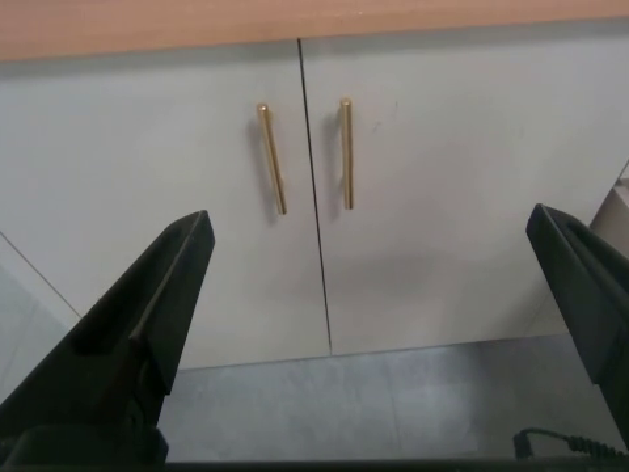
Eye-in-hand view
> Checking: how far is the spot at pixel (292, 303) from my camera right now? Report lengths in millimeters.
725 mm
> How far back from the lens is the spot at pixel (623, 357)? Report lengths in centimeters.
7.8 cm
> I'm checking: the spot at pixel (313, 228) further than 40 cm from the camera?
Yes
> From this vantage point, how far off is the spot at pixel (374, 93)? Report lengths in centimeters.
42.8 cm
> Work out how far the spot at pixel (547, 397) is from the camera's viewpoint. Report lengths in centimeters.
91.5 cm
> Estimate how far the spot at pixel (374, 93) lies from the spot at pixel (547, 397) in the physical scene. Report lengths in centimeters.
85.0 cm
